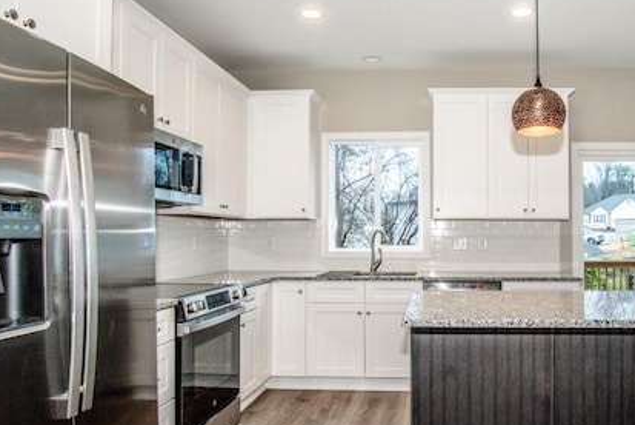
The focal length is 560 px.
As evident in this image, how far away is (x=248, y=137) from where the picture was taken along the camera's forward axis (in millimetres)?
4744

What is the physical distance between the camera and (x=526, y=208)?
4.39 metres

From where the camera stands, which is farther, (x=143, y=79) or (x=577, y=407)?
(x=143, y=79)

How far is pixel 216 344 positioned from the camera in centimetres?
317

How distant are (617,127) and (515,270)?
60.5 inches

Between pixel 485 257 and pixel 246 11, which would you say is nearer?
pixel 246 11

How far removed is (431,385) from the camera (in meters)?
2.31

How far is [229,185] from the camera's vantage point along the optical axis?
435 centimetres

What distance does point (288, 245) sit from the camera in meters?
5.05

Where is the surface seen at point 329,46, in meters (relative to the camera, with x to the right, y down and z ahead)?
(0.11, -1.27, 4.48)

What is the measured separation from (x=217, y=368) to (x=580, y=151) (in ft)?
11.7

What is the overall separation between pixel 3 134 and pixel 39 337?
512 millimetres

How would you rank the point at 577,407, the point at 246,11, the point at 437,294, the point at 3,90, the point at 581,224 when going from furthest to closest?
the point at 581,224 → the point at 246,11 → the point at 437,294 → the point at 577,407 → the point at 3,90

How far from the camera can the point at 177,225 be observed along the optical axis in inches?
165

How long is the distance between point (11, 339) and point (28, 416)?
8.2 inches

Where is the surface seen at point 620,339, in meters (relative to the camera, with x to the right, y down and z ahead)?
(1.27, 0.53, 2.19)

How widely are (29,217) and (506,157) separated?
12.2ft

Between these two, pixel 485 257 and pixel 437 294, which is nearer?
pixel 437 294

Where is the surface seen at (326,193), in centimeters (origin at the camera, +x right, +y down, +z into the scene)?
(9, -16, 501)

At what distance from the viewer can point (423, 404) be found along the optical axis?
230 centimetres

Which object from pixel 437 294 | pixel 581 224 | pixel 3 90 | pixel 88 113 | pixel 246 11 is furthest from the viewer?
pixel 581 224

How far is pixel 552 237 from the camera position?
15.3 ft

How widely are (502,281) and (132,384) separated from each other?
2999 millimetres
